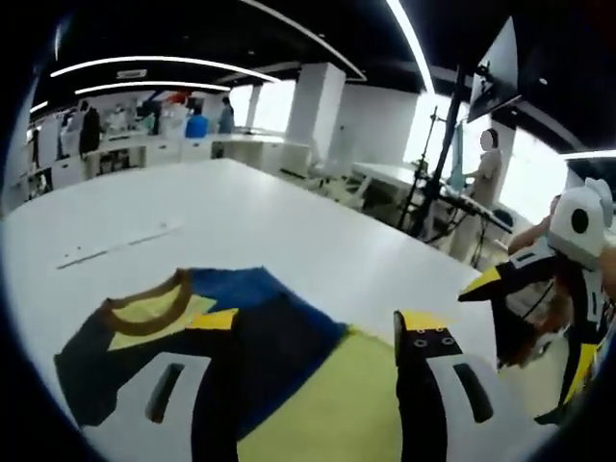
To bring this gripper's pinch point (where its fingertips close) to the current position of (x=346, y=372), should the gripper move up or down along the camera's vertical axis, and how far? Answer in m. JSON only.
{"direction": "down", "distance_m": 0.089}

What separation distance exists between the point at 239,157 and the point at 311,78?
234.9cm

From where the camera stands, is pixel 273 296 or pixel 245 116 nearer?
pixel 273 296

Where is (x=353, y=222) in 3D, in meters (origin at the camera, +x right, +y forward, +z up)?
(0.093, 0.507, 0.015)

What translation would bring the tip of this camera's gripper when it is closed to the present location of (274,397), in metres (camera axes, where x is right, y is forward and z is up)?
(-0.032, 0.002, -0.091)

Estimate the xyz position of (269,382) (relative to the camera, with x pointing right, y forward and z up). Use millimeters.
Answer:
(-41, 137, -133)

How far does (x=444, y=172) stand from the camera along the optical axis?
0.688m

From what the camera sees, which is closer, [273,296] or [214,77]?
[273,296]

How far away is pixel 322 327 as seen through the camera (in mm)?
205

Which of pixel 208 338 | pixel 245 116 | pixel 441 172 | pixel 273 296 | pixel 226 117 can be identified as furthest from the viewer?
pixel 245 116

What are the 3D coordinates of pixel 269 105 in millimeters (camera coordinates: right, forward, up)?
(-1273, 4681, 3314)

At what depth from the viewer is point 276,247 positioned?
340 millimetres

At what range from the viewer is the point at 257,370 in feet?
0.479

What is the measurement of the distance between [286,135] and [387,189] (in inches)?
106.55

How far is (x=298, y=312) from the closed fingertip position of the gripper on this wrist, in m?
0.105

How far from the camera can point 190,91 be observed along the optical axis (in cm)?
401.2

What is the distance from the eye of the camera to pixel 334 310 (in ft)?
0.788

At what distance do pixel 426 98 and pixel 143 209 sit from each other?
469.2 cm

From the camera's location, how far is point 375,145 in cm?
397.0

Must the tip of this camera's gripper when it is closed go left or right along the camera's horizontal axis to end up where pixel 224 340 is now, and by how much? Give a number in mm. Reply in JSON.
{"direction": "left", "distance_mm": 40}

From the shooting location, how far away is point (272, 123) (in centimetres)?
474.7

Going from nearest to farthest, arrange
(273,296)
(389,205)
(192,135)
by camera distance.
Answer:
(273,296) → (192,135) → (389,205)

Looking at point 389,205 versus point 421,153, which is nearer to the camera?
point 389,205

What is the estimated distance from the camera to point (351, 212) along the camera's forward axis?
57.8 centimetres

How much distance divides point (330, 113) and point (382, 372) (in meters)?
4.402

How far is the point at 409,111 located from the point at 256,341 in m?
4.582

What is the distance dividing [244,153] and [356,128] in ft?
8.598
